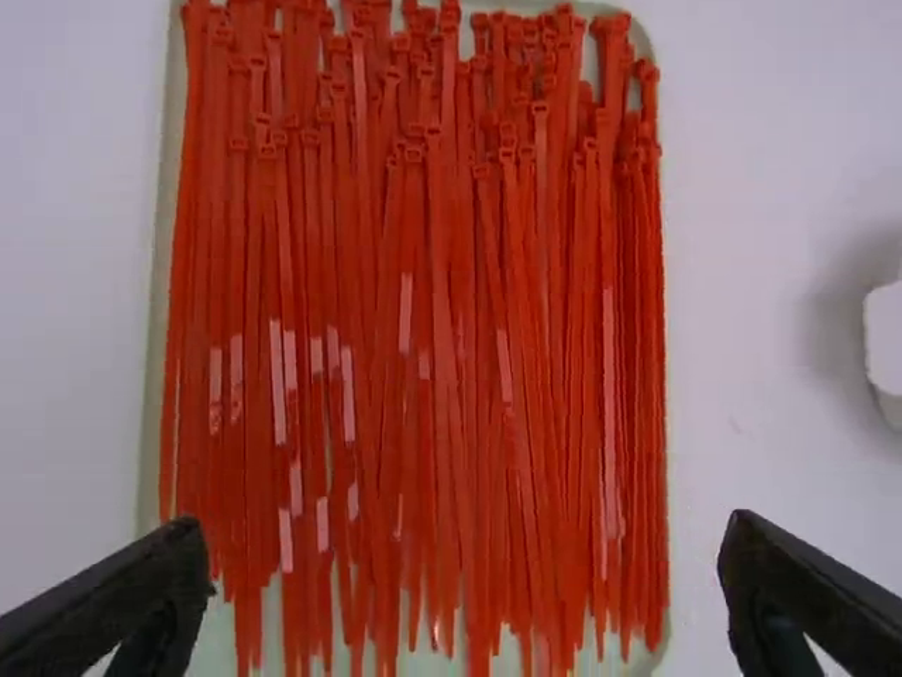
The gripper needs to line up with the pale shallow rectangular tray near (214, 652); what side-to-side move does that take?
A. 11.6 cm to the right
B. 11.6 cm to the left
B.
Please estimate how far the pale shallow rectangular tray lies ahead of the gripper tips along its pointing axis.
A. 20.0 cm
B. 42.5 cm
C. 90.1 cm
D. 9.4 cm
D.
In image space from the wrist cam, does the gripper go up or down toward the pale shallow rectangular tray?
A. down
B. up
A.
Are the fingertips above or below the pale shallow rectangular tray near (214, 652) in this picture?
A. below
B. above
B.
